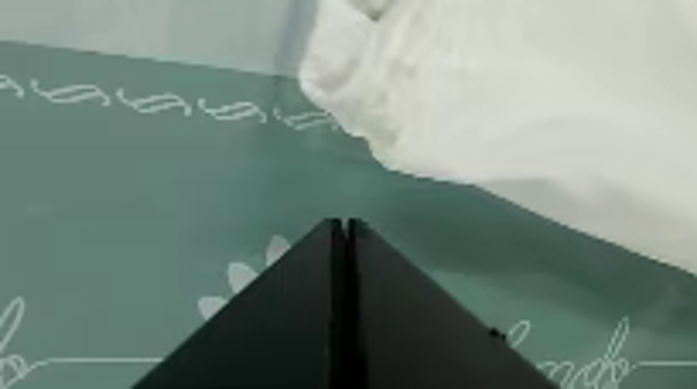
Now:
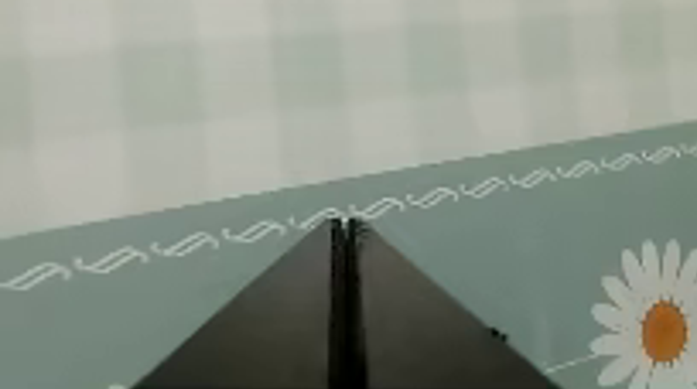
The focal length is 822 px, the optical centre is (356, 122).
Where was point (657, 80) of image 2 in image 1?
out of view
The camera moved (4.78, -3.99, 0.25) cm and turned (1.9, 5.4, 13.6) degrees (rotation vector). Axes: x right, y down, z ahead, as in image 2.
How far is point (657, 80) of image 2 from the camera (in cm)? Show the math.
Same point in image 1: out of view, so can't triangulate
Depth by eye ~ 51.9 cm
